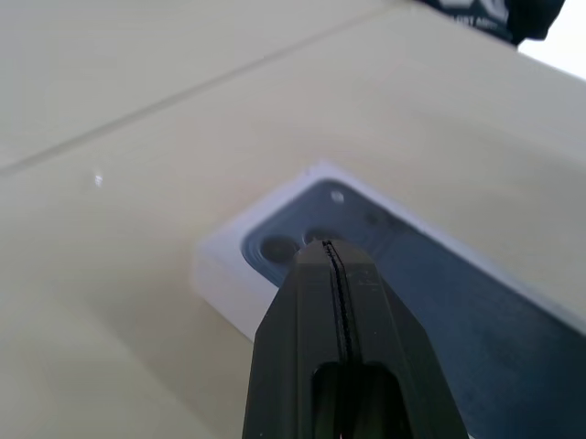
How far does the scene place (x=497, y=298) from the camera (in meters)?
0.138

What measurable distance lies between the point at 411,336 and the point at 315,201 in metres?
0.095

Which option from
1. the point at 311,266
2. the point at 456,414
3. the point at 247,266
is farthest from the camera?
the point at 247,266

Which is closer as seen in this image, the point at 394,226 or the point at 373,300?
the point at 373,300

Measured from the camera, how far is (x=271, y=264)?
12.6 cm

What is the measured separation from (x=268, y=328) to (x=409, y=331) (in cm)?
2.6

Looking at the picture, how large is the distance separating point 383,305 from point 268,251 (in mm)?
68

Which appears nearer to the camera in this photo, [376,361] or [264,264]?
[376,361]

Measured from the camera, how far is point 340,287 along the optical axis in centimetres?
7.0

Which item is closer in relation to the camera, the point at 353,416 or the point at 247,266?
the point at 353,416

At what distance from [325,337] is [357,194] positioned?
11.2 centimetres

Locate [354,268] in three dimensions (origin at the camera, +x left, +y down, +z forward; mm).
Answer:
(-13, 10, 76)

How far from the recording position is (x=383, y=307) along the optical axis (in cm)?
6.6

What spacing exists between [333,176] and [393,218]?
34mm

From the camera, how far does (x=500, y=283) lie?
0.470 feet

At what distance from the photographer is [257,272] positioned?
0.407 feet

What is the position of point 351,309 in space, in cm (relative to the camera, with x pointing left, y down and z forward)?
(-1.1, 1.6, 6.5)

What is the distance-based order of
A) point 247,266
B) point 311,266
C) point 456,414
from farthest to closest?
point 247,266 > point 311,266 > point 456,414

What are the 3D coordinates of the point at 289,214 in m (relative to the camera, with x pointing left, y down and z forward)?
(0.001, -0.003, 0.143)

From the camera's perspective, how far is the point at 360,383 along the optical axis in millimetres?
58

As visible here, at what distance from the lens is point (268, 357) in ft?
0.202

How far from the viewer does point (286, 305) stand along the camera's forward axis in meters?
0.069

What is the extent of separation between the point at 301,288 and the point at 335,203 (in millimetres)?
90
